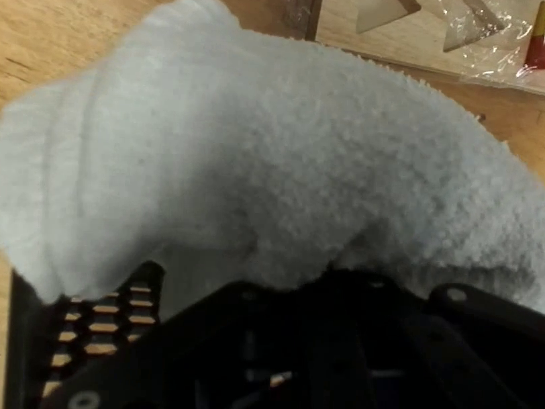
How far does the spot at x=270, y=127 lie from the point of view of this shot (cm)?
11.5 cm from the camera.
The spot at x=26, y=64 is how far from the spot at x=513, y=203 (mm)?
Roughly 205 mm in a straight line.
